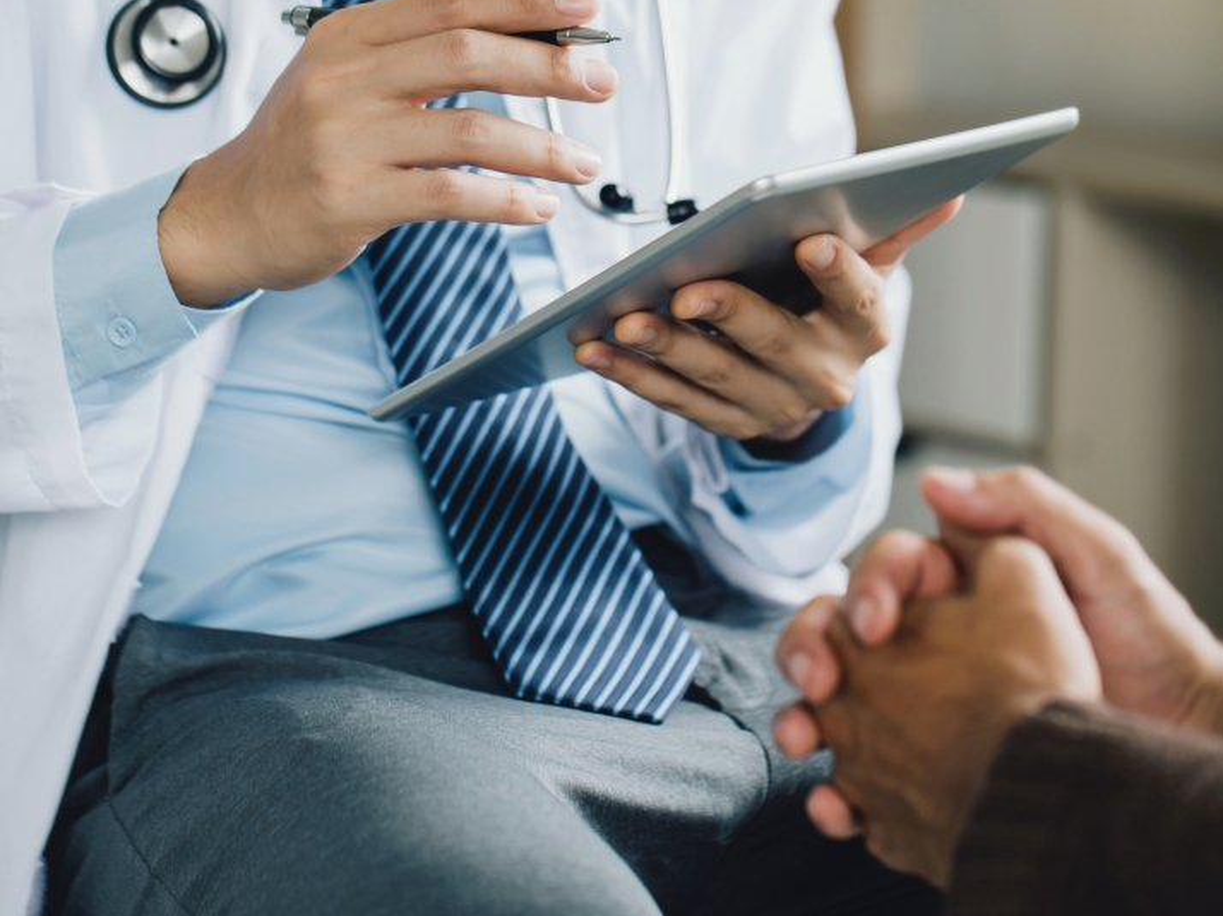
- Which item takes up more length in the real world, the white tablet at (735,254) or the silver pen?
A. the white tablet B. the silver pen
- A
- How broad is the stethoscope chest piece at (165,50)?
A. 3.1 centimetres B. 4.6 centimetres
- B
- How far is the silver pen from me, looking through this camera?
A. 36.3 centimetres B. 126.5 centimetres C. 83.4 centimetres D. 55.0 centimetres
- C
